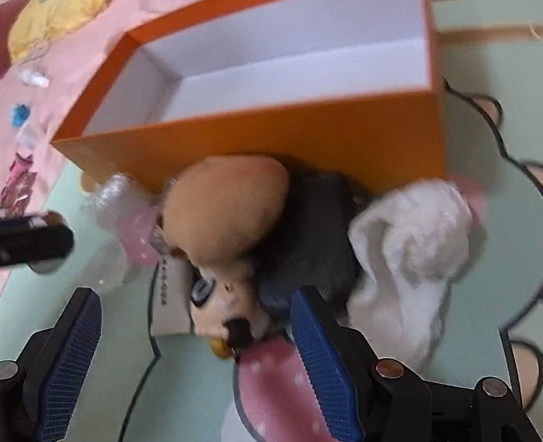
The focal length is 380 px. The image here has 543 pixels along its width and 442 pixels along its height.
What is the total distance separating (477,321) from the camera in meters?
0.134

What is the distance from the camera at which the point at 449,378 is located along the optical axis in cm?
12.8

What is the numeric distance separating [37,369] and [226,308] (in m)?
0.088

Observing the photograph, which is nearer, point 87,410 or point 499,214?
point 499,214

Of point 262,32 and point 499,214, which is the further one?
point 262,32

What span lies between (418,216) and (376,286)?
30 mm

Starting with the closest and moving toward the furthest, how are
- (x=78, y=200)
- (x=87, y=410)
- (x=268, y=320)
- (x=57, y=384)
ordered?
(x=57, y=384) < (x=268, y=320) < (x=87, y=410) < (x=78, y=200)

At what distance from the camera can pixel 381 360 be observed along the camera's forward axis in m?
0.087

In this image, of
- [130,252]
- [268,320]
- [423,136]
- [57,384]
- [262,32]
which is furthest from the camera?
[262,32]

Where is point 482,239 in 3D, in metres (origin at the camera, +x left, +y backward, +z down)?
(-0.094, -0.150, 0.010)

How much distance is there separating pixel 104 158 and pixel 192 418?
0.544 feet

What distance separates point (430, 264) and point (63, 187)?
12.89 inches

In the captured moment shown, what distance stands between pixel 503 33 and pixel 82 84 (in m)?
0.613

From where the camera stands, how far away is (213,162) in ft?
0.530

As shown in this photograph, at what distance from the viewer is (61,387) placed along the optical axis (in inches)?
2.83

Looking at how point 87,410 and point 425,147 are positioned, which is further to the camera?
point 87,410

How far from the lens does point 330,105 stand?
13.1 cm

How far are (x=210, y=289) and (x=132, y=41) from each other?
242 mm

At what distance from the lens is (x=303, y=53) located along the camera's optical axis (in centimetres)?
26.3

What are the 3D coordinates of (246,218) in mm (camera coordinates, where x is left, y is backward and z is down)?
(9, -143, -1)

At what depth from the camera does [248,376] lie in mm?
163

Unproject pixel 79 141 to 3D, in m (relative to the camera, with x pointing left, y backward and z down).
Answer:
(0.122, -0.217, -0.050)

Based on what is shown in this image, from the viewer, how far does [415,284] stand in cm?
14.2
